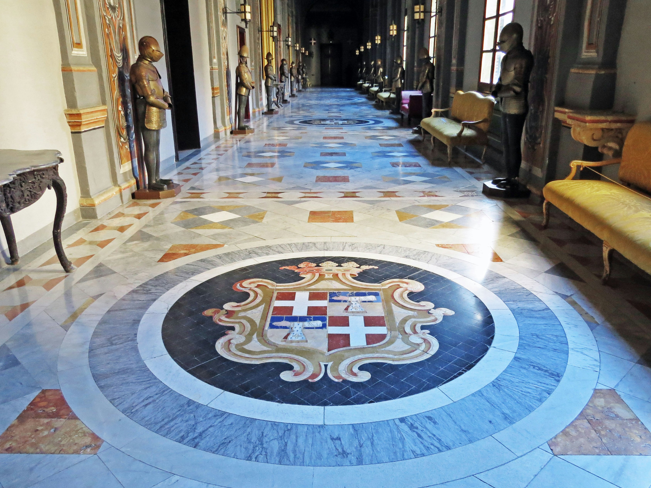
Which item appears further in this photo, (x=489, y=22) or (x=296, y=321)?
(x=489, y=22)

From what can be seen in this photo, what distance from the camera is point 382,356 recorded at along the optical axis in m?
2.51

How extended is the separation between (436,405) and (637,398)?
2.91 ft

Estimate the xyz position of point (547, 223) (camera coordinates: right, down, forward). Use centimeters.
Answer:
(201, -19, 463)

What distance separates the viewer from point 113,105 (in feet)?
17.5

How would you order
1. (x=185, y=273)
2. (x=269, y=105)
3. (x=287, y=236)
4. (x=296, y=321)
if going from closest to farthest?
(x=296, y=321)
(x=185, y=273)
(x=287, y=236)
(x=269, y=105)

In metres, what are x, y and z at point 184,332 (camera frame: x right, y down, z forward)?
(-0.78, 0.49, 2.80)

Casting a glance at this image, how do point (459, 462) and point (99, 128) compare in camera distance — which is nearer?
point (459, 462)

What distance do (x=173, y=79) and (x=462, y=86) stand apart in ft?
17.6

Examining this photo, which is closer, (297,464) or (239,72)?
(297,464)

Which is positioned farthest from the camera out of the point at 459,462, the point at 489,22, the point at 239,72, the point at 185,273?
the point at 239,72

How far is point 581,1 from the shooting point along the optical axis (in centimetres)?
492

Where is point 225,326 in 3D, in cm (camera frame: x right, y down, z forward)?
(-56, 46, 285)

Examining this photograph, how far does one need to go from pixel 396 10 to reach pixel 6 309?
18.2 metres

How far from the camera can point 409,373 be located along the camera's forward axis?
238 centimetres

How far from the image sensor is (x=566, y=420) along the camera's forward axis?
2.07m

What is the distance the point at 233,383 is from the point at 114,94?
4117 millimetres

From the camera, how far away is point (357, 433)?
78.4 inches

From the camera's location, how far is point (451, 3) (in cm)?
1013

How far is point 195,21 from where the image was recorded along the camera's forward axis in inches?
339

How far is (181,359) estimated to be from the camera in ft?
8.31

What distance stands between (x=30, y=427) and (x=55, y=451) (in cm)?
23

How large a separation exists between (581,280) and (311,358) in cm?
209
